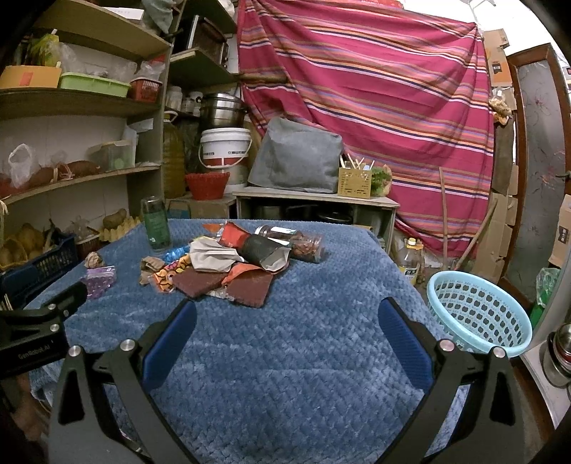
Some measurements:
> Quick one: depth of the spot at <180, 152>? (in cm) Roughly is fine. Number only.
106
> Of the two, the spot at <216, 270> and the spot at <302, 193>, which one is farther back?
spot at <302, 193>
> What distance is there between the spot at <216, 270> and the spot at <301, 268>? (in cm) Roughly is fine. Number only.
16
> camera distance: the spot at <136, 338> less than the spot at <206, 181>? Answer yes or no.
Yes.
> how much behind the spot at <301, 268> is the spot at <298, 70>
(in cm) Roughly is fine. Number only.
68
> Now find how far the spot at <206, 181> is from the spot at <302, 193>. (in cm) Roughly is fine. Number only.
45
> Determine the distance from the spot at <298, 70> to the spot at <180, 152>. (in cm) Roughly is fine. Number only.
86
